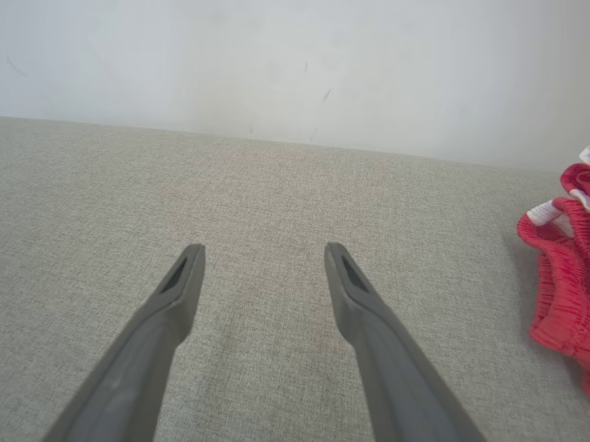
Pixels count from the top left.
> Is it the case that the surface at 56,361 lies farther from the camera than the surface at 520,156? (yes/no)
no
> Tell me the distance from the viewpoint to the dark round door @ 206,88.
dark round door not visible
